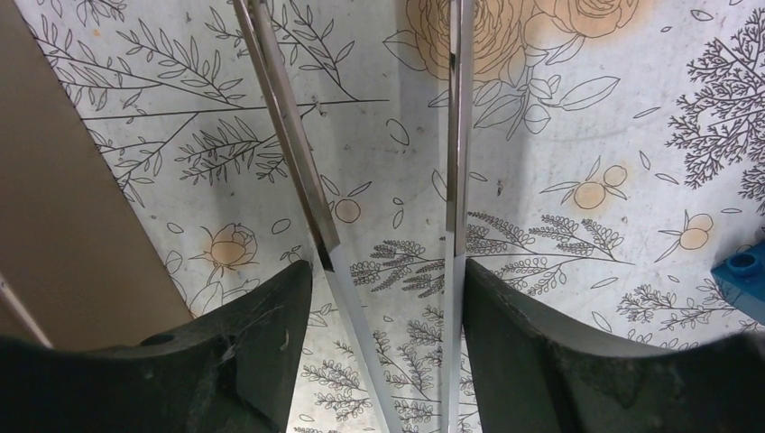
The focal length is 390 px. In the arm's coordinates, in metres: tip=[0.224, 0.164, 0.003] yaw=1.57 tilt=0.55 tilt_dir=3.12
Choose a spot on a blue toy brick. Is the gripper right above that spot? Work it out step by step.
Blue toy brick: pixel (740, 272)
Going straight down, the gripper lands at: (384, 266)
Error right in the image ≈ 0.133 m
Error up in the image ≈ 0.000 m
Image right, in the arm's axes = (cos(yaw), sin(yaw)) = (cos(1.57), sin(1.57)) = (0.001, 1.000)
Image up, in the arm's axes = (-sin(yaw), cos(yaw)) = (-1.000, 0.001)
Move = error right × image right + error up × image up = 0.133 × (0.001, 1.000) + 0.000 × (-1.000, 0.001) = (0.000, 0.133) m
New position = tip + move = (0.224, 0.164) + (0.000, 0.133) = (0.224, 0.297) m
Length of the move = √(0.000² + 0.133²) = 0.133 m
Lined up (within 0.02 m)? 0.133 ≥ 0.02, so no
